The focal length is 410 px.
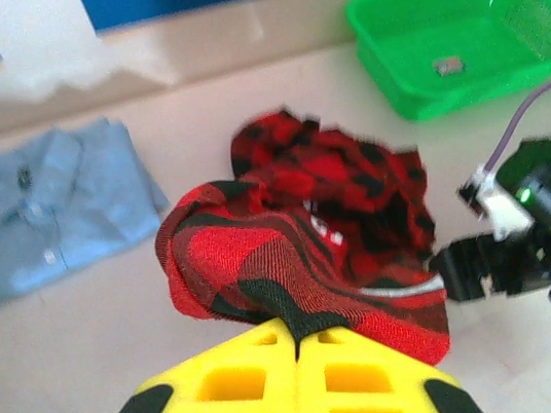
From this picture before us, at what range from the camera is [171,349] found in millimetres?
484

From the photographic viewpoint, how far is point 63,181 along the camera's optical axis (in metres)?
0.55

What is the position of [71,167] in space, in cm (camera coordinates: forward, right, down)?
(55.9, -27.8, -5.3)

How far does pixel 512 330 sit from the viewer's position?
0.49 meters

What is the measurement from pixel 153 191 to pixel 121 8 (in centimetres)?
25.6

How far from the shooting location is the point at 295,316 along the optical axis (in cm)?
8.9

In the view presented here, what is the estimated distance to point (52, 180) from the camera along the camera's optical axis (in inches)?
21.47

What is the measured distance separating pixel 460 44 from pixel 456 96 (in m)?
0.23

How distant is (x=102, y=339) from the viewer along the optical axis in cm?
49.0

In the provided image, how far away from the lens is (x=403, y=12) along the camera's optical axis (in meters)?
0.71

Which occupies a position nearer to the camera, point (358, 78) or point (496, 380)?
point (496, 380)

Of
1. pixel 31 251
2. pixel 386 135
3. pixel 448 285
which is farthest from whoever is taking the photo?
pixel 386 135

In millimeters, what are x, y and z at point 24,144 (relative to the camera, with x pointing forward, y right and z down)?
(586, -359, -89)

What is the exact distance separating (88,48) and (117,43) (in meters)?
0.04

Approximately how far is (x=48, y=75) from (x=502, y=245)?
63.5cm

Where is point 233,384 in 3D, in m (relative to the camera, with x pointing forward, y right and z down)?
(0.074, -0.007, 0.032)

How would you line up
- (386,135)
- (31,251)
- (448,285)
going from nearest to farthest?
(448,285) → (31,251) → (386,135)

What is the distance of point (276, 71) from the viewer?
71.6 centimetres

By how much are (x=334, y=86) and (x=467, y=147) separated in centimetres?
24.3

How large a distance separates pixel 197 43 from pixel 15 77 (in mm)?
264

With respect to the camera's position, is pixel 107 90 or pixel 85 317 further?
pixel 107 90

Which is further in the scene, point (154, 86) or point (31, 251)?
point (154, 86)

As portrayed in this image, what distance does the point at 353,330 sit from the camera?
9.3 cm
